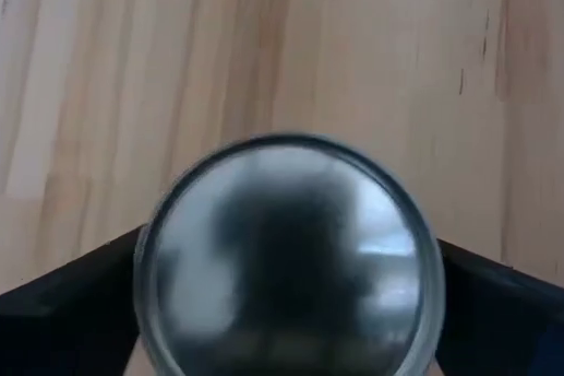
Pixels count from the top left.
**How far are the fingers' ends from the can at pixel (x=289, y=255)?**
about 2.9 cm

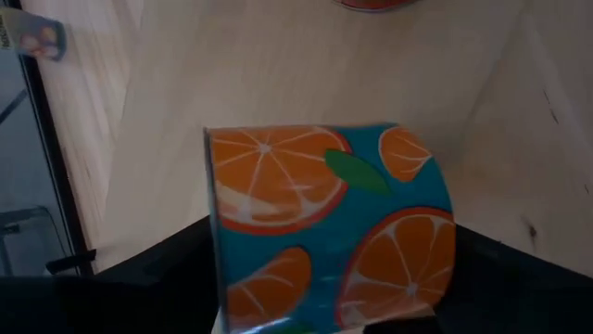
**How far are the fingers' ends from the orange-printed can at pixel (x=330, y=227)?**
about 4.1 cm

